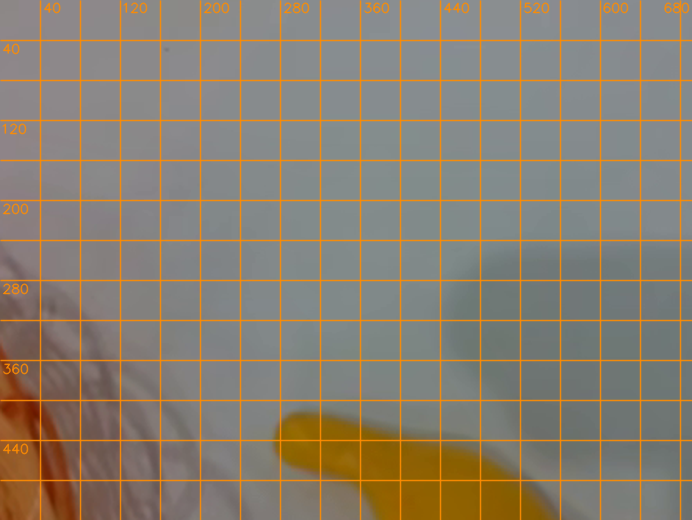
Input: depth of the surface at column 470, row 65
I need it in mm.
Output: 268 mm
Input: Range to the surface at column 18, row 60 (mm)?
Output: 291 mm
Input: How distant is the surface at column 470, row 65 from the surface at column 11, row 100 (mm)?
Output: 135 mm
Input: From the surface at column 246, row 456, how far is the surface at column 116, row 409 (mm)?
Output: 37 mm
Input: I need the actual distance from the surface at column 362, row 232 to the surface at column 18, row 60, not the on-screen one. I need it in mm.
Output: 123 mm
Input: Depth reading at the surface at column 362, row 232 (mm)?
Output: 252 mm
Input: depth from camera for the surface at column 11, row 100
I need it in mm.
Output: 285 mm
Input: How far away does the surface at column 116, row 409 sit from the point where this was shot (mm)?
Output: 241 mm
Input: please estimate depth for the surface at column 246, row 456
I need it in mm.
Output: 231 mm
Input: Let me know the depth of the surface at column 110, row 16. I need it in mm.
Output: 293 mm
